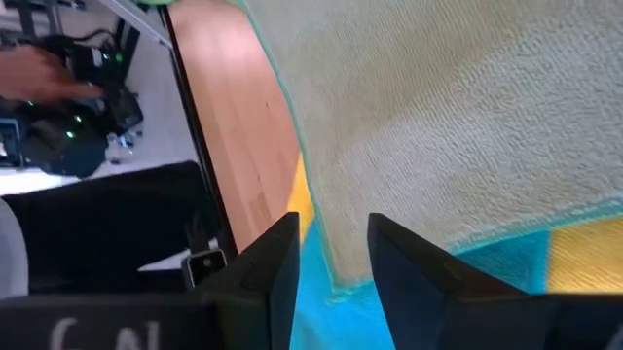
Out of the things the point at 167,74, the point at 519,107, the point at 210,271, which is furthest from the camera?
the point at 167,74

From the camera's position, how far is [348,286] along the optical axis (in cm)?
21.4

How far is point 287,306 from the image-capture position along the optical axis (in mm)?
76

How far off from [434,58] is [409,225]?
0.306 feet

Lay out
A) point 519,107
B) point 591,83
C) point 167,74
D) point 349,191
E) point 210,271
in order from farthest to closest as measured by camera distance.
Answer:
point 167,74 → point 210,271 → point 349,191 → point 519,107 → point 591,83

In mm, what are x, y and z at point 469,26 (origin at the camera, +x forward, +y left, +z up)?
(154, -78, 71)

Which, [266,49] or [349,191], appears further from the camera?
[266,49]

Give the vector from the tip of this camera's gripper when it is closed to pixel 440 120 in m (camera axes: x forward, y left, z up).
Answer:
(0.056, -0.057, 0.045)

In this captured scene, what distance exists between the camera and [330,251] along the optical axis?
22.3 cm

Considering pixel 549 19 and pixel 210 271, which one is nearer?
pixel 549 19

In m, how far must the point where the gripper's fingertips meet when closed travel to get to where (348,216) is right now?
0.11

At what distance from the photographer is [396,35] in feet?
0.61

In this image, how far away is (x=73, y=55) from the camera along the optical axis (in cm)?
60.0

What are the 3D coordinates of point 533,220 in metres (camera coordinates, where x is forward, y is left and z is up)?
(0.139, -0.099, -0.021)

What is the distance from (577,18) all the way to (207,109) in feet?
1.18

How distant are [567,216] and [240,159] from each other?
0.949ft

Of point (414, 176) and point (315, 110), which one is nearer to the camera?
point (414, 176)

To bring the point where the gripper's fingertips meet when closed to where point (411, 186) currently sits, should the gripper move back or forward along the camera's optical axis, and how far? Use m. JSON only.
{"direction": "forward", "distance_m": 0.073}

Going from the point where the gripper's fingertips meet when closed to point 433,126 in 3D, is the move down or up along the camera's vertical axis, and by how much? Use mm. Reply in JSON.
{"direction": "up", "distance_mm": 42}

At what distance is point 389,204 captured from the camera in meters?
0.19

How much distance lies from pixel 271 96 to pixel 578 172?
0.24 metres

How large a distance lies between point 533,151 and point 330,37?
15.0 centimetres

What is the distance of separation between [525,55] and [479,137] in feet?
0.13

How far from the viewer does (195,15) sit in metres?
0.40

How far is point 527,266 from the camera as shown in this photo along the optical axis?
0.15 meters

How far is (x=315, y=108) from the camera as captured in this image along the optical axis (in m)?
0.24

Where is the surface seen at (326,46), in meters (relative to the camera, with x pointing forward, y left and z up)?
(0.231, -0.012, 0.091)
